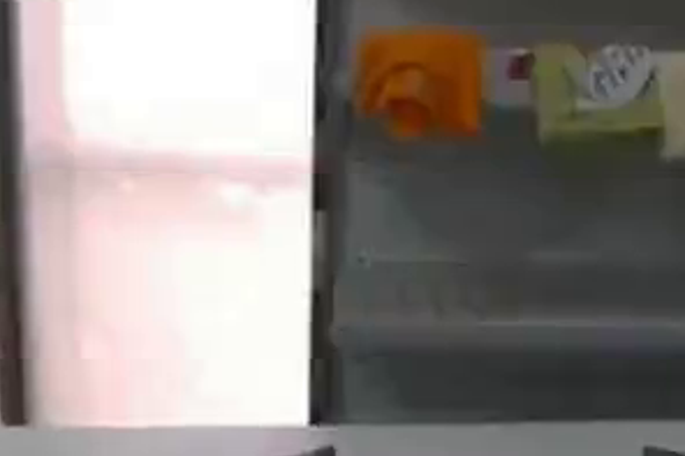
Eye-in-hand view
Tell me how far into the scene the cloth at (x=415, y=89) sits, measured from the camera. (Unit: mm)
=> 1053 mm
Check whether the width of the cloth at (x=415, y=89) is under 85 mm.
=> nope
